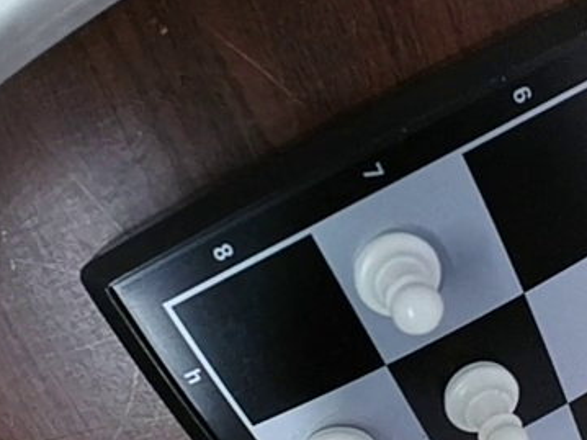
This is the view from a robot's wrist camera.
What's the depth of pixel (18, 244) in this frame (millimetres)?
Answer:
Roughly 123 mm.
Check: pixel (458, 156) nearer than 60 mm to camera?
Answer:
No.
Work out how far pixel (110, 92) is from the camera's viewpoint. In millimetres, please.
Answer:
Roughly 113 mm.
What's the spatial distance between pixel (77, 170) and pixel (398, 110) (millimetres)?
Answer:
Roughly 71 mm.
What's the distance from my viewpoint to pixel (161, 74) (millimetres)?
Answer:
Roughly 112 mm.
